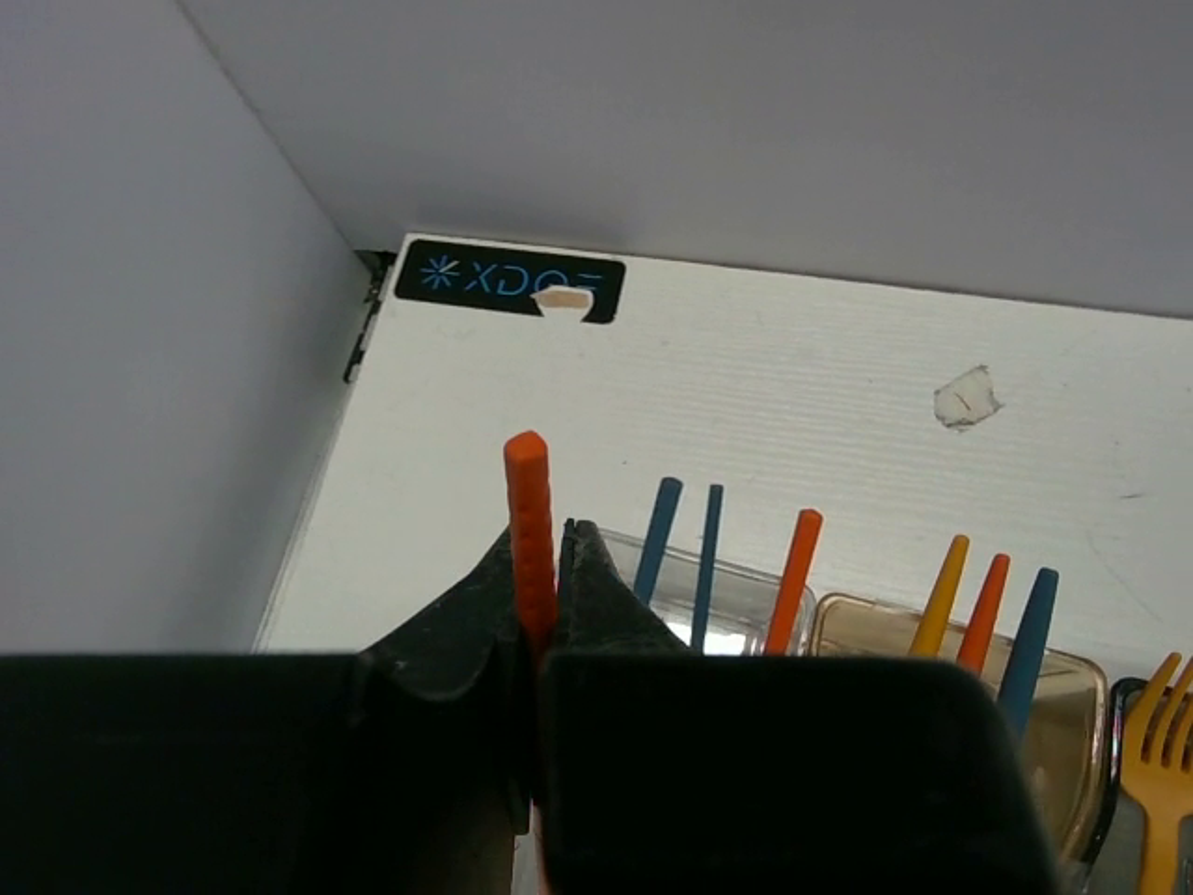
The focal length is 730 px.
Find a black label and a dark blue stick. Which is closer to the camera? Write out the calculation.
Black label: at (487, 278), depth ≈ 35.2 cm
Dark blue stick: at (1026, 660), depth ≈ 20.3 cm
Depths: 20.3 < 35.2
Answer: dark blue stick
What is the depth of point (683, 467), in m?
0.31
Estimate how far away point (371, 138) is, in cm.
30.9
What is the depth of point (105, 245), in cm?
24.8
